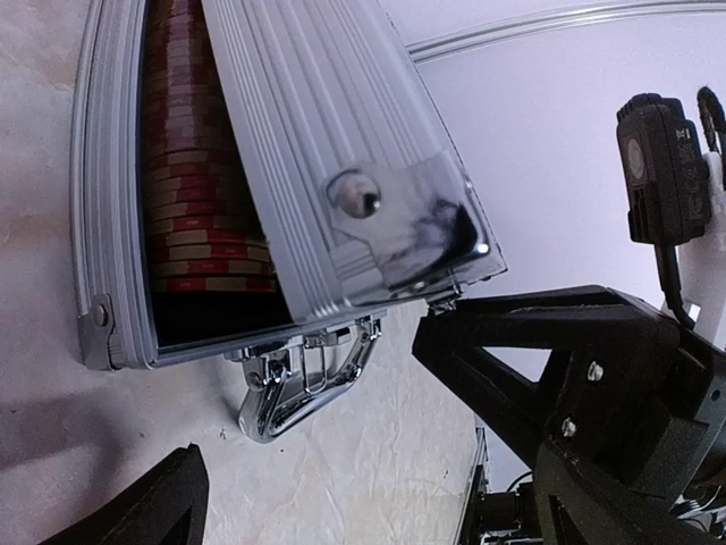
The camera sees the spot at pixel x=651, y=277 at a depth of 22.9 inches.
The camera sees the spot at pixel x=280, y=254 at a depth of 3.4 inches.
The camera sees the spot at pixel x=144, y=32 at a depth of 3.6 inches.
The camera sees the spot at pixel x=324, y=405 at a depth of 8.2 inches.
